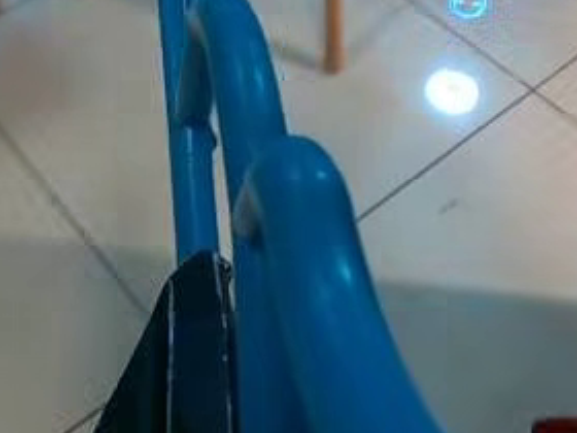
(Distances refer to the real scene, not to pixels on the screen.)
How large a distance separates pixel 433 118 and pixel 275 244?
1044mm

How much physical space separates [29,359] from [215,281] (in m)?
0.859

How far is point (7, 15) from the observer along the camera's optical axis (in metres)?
1.137

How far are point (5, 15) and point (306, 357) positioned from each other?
1183mm

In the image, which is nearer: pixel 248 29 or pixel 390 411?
pixel 390 411

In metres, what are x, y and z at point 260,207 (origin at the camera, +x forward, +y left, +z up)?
(0.065, 0.002, 0.001)

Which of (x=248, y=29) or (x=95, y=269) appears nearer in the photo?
(x=248, y=29)

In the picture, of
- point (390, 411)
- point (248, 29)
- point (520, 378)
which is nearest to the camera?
point (390, 411)

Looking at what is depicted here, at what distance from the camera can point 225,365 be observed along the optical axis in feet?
0.264

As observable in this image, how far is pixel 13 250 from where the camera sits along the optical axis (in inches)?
37.62

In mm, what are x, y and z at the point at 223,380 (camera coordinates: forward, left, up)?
(79, 6, -15)

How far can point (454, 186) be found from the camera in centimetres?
103.3

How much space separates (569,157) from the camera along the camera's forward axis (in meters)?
1.062

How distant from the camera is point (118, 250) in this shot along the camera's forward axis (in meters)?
0.965

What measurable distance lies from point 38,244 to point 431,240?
1.487 feet

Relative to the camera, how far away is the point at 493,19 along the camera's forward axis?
1.173 metres

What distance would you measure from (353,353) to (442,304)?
2.996ft

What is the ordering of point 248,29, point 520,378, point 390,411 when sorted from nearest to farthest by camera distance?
point 390,411
point 248,29
point 520,378

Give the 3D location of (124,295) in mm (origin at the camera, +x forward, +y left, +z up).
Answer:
(937, 183, -88)

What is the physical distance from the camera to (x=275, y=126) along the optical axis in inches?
3.00

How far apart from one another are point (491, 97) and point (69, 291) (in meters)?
0.581

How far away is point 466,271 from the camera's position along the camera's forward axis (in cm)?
97.8
